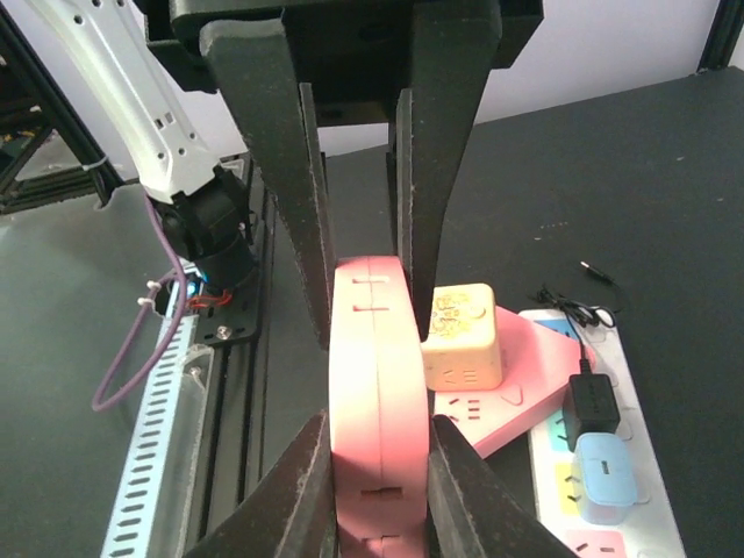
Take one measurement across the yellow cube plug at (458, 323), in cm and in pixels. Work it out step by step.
True size ≈ 7.6 cm
Opposite edges: (455, 285), (464, 390)
Size in the image = √((464 - 455)² + (390 - 285)²) = 105 px
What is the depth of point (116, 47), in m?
0.343
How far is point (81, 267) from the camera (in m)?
0.637
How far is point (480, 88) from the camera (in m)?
0.100
